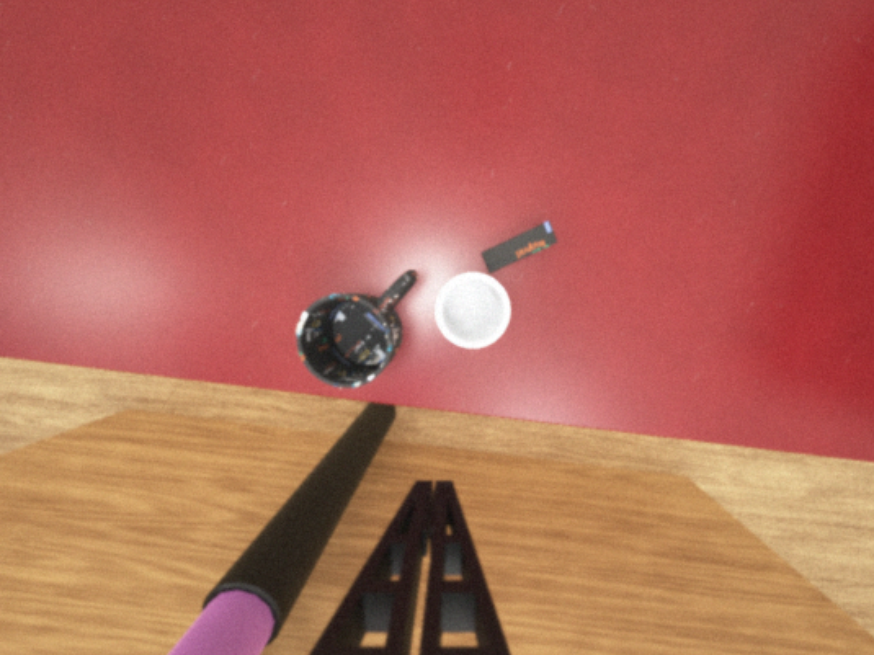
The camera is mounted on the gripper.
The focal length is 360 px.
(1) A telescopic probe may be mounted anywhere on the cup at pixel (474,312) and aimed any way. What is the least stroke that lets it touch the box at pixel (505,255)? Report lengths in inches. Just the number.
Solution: 0.3
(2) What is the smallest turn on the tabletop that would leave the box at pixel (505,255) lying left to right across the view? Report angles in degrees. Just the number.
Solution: 25
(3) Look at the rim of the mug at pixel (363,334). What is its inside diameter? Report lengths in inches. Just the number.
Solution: 2.7
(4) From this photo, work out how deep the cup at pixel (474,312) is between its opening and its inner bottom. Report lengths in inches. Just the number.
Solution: 2.1
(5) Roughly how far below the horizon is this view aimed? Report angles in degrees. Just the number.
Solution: 82
